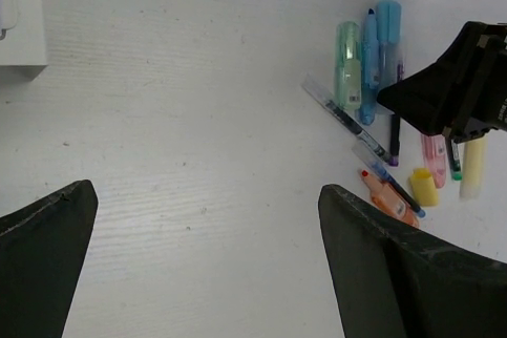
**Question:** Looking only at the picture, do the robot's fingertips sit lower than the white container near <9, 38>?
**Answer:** yes

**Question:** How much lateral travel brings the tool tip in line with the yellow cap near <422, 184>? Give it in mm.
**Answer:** right by 235

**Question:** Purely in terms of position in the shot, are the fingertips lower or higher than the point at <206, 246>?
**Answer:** higher

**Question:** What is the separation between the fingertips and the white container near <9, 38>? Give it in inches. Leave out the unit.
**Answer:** 3.9

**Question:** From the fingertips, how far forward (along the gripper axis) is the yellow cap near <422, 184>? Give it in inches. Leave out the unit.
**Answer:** 7.2

